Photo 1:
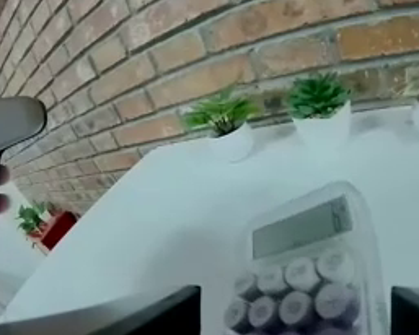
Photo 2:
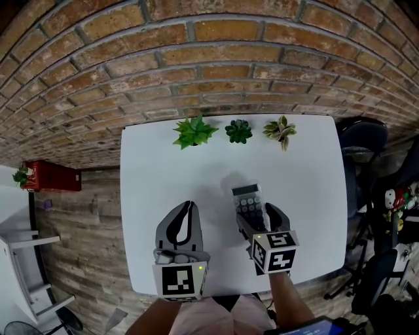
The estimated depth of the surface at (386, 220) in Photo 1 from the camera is 15.0 centimeters.
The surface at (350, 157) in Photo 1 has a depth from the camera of 22.9 centimeters.
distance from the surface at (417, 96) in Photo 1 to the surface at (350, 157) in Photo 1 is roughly 9.4 centimeters
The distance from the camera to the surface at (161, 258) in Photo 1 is 25.5 centimeters.
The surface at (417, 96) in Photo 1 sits 16.7 centimeters from the camera.
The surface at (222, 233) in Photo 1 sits 24.1 centimeters from the camera.
